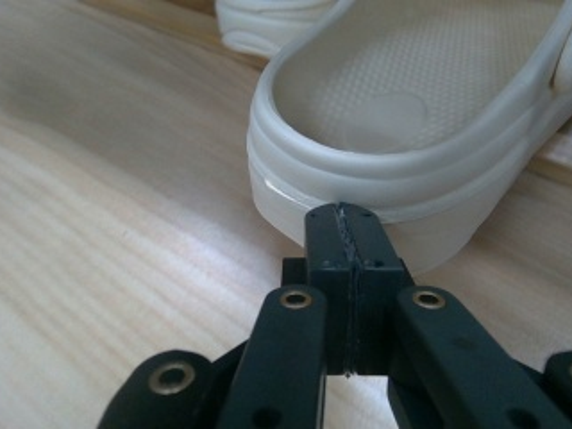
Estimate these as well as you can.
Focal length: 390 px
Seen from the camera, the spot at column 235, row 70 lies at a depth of 0.24 meters.
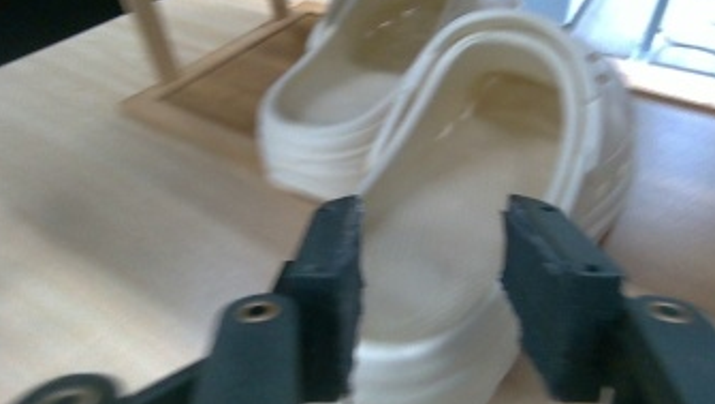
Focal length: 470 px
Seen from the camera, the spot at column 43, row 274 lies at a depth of 0.26 meters.
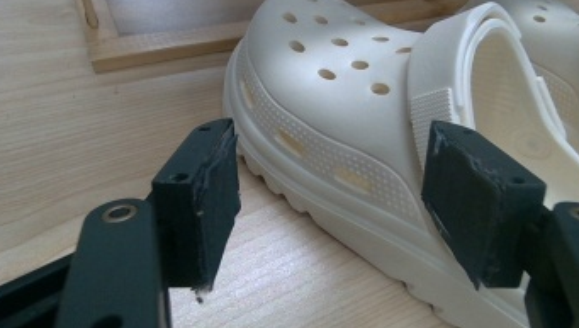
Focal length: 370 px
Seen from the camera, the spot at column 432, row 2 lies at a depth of 0.35 meters.
